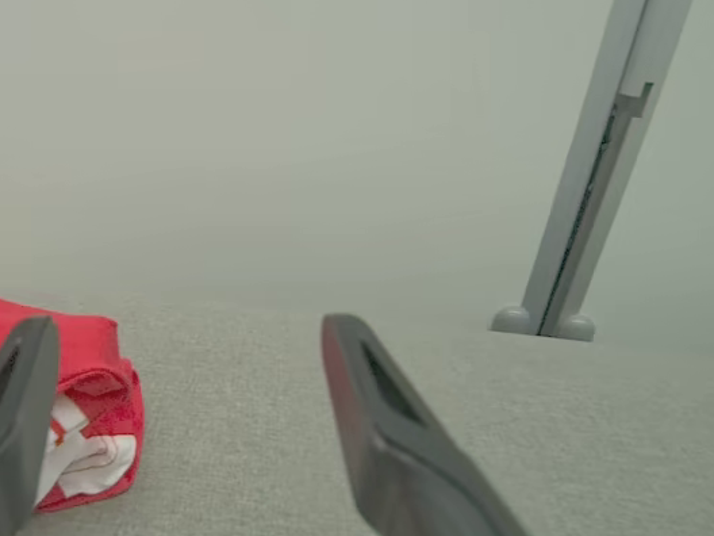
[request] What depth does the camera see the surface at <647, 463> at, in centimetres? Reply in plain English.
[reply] From the viewpoint of this photo, the surface at <647, 463> is 35.9 centimetres away.
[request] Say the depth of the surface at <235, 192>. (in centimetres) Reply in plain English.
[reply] From the lens, the surface at <235, 192> is about 76.2 centimetres away.
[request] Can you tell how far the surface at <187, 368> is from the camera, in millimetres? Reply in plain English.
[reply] Relative to the camera, the surface at <187, 368> sits at a depth of 375 millimetres.
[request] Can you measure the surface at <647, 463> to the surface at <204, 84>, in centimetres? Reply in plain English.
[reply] The distance of the surface at <647, 463> from the surface at <204, 84> is about 55.1 centimetres.
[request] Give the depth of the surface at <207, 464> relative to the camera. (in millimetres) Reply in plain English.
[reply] Seen from the camera, the surface at <207, 464> lies at a depth of 299 millimetres.
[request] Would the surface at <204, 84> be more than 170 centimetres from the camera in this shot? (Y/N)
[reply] N
